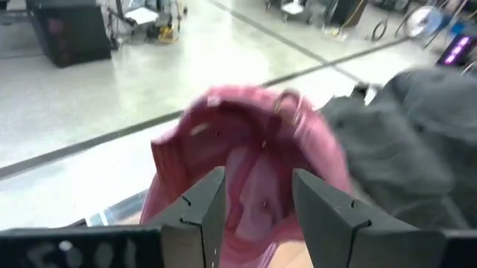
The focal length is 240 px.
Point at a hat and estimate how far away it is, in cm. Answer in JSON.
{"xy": [246, 141], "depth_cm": 26.4}
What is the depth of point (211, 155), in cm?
28.5
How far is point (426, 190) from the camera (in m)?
0.22
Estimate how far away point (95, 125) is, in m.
1.71
